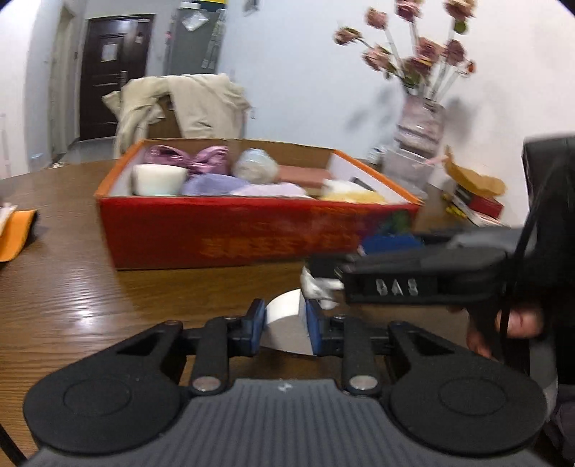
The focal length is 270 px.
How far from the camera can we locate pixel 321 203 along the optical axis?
23.3cm

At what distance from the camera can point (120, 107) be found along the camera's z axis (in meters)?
0.802

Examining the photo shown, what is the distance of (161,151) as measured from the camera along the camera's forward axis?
334 millimetres

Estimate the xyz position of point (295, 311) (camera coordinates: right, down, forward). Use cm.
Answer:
(0.4, 3.5, 12.7)

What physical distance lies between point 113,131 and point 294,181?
4539 millimetres

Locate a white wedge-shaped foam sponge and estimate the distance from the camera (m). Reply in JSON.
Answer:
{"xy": [286, 323], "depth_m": 0.129}

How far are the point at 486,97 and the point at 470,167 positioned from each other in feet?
0.702

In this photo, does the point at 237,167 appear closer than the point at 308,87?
Yes

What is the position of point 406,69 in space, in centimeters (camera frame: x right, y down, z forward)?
(33.0, -46.8, 57.6)

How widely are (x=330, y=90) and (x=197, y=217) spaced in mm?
1115

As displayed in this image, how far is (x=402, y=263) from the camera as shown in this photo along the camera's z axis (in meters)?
0.121

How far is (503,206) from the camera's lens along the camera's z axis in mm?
488

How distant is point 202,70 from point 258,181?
2.789 metres

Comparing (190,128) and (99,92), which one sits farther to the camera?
(99,92)

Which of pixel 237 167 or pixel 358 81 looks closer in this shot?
pixel 237 167

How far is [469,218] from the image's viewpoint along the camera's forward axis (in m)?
0.516

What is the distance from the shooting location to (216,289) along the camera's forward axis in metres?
0.215

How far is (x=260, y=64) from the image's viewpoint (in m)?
1.588
